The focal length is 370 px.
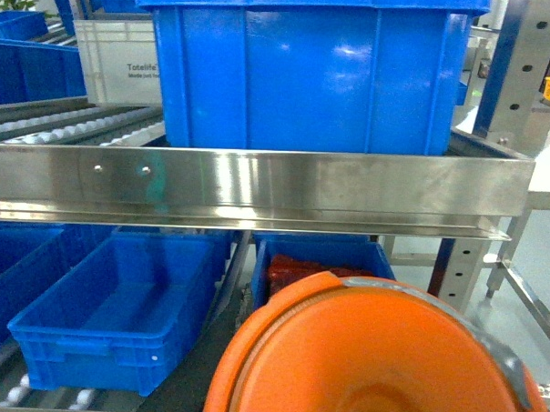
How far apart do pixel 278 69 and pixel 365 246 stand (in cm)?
77.1

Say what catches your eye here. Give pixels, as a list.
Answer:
- orange round dish [369, 364]

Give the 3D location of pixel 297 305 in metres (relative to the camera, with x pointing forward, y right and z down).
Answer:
(0.077, 0.005, 0.021)

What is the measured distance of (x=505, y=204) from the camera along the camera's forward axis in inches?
16.35

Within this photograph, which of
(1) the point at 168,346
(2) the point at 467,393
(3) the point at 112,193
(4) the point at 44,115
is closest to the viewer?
(2) the point at 467,393

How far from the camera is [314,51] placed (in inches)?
14.81

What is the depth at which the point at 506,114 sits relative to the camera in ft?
1.639

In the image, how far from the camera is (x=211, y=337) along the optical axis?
0.082 m

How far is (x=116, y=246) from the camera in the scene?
3.594 feet

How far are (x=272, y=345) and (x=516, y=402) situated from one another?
0.153 ft

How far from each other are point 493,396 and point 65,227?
1.286 m

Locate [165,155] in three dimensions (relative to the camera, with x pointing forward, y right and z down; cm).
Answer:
(41.2, -12.2, -5.6)

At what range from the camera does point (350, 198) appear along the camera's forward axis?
0.419 metres

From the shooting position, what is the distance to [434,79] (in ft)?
1.239

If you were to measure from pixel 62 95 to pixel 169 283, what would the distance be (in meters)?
0.692

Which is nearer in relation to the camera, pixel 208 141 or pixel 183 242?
pixel 208 141

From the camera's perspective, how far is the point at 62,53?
3.854 ft

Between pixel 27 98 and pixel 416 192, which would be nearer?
pixel 416 192
